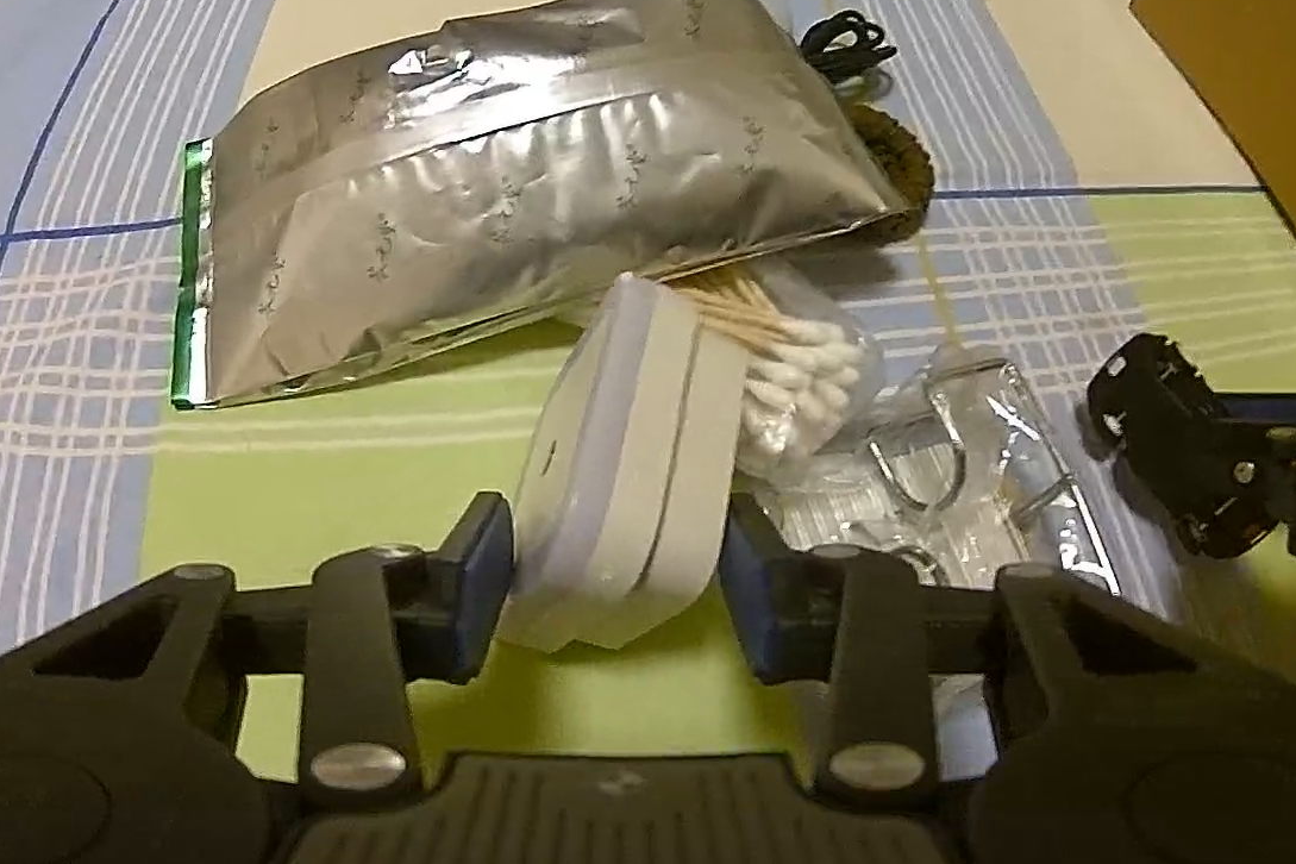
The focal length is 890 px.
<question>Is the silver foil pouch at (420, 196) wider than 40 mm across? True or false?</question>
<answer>True</answer>
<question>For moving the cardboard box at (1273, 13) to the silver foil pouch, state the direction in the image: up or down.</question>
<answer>Down</answer>
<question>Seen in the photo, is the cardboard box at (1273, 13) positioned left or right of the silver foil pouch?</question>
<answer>Right</answer>
